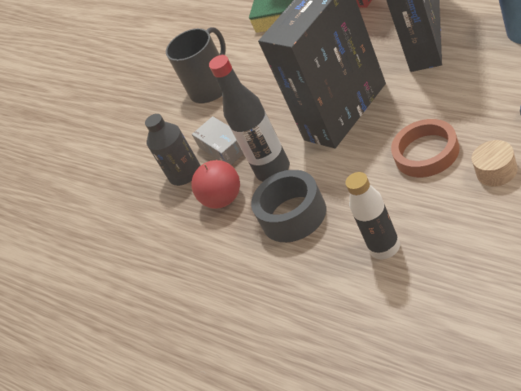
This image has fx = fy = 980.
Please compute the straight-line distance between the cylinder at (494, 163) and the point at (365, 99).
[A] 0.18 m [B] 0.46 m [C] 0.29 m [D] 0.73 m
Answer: C
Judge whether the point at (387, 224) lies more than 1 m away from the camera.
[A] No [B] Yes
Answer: B
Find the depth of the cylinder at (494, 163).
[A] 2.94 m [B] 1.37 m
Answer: B
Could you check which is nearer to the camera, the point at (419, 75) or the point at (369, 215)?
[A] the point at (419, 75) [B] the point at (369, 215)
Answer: B
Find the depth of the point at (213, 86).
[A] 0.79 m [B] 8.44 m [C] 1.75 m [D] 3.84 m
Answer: C
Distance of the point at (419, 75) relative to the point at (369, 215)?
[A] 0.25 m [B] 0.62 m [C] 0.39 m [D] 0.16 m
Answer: C
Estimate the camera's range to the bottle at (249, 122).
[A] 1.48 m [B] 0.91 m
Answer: A
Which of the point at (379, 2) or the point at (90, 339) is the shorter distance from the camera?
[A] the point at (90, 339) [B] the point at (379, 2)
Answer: A
